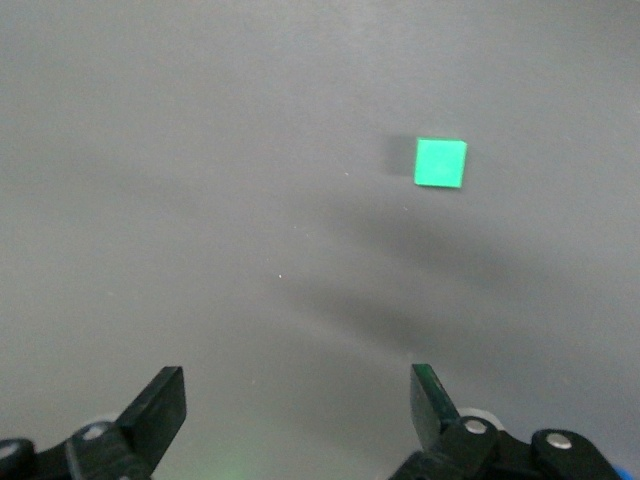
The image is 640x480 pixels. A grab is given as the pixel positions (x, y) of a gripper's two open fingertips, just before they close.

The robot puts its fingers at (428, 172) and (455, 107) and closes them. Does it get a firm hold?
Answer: No

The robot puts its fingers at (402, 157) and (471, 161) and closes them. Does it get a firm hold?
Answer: Yes

